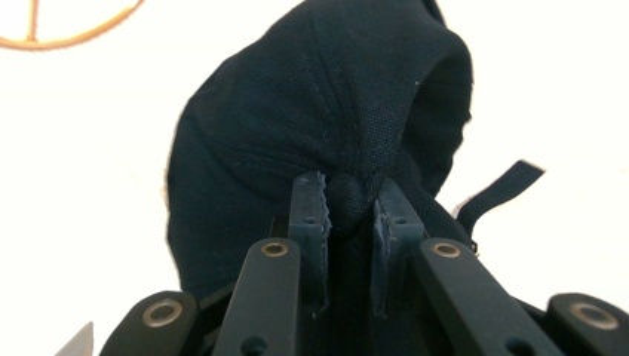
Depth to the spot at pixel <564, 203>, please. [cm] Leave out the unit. 21.3
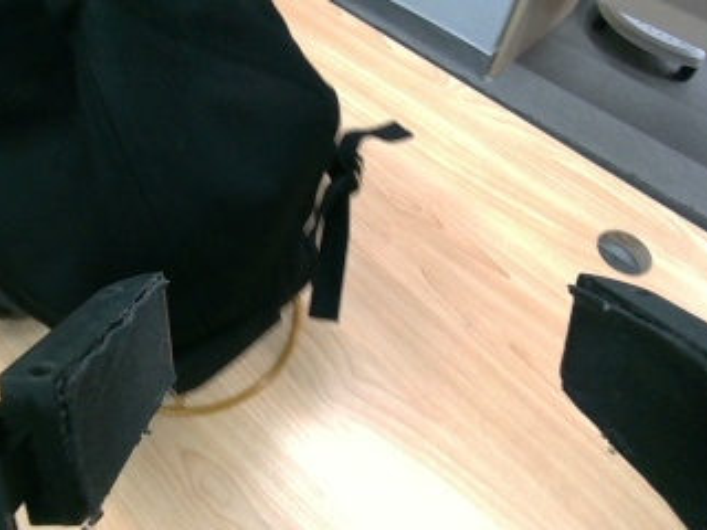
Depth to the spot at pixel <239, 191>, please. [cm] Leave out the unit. 16.4
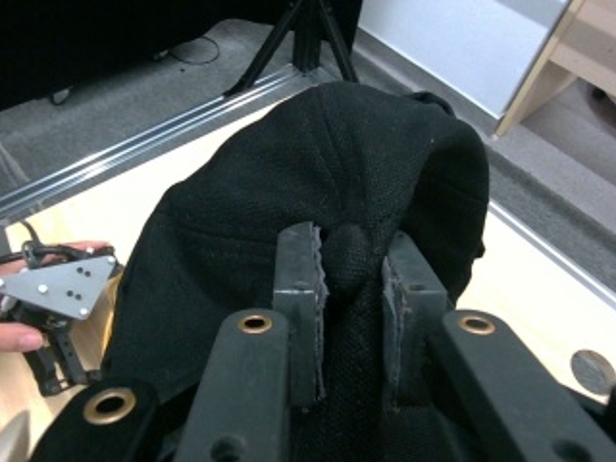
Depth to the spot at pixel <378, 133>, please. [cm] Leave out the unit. 11.6
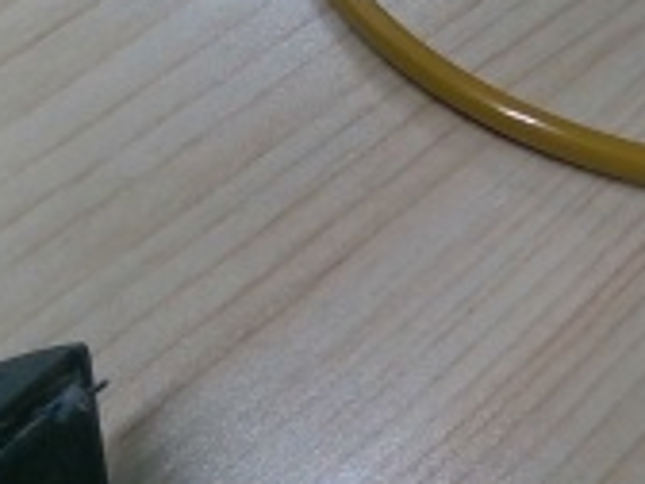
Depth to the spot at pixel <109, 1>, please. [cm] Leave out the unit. 13.9
